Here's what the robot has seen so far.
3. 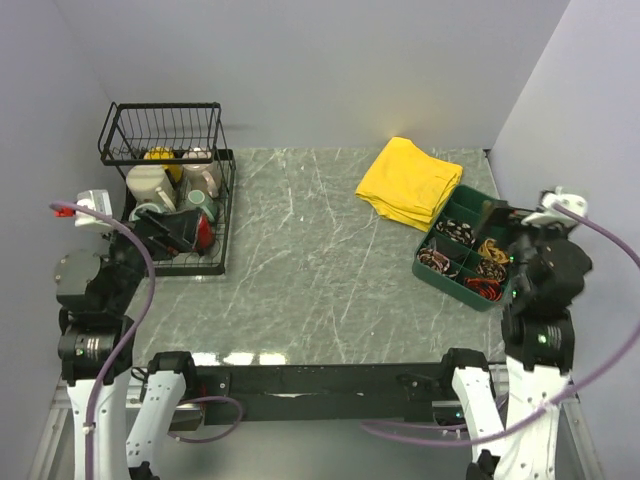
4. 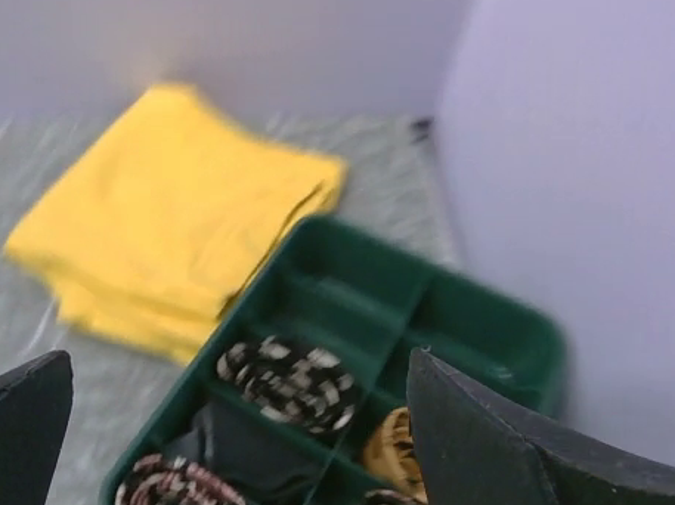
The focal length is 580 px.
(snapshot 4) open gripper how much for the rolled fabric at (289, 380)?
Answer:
6.4 centimeters
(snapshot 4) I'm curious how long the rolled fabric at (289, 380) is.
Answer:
10.8 centimeters
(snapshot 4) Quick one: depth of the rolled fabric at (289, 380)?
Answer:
43.8 centimeters
